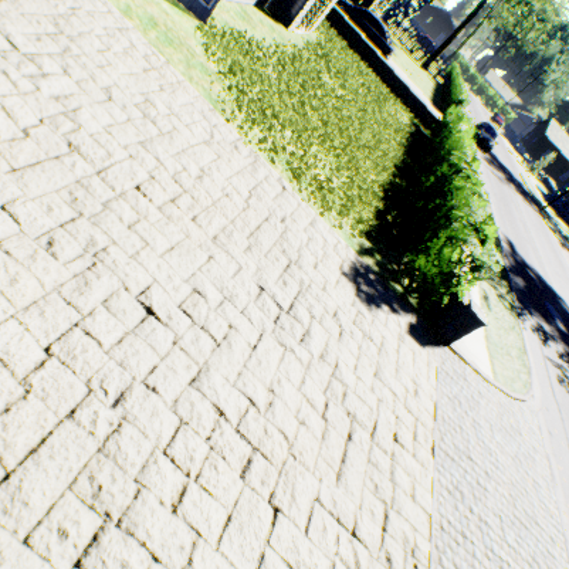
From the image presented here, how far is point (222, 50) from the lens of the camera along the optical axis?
37.7 feet

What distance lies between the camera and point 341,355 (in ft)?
22.6

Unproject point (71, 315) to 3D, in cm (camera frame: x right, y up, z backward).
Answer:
(-202, -30, -413)

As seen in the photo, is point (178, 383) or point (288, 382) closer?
point (178, 383)

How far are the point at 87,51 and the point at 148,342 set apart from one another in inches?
208

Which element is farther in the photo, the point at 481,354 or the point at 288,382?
the point at 481,354

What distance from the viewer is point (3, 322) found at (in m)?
3.64

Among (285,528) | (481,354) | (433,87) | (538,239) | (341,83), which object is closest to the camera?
(285,528)

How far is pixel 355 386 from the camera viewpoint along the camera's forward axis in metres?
6.66

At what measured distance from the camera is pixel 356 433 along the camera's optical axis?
6.02 metres

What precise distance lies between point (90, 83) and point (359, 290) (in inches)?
222

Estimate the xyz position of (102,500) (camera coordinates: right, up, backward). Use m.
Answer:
(-1.42, -1.68, -3.35)

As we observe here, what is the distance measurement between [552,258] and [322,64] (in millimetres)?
20225

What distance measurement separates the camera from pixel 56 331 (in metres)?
3.93

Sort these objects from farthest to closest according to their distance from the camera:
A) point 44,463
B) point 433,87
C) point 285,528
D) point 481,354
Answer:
point 433,87
point 481,354
point 285,528
point 44,463

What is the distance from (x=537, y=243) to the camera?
29401mm

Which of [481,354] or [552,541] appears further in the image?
[481,354]

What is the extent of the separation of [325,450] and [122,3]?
30.5 feet

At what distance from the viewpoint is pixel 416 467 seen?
649cm

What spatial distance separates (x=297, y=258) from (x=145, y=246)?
9.92 feet

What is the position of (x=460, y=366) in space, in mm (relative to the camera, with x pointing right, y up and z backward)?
(3611, -1738, -9674)

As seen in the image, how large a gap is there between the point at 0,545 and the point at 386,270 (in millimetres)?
8703

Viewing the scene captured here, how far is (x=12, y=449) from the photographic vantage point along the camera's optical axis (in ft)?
10.2
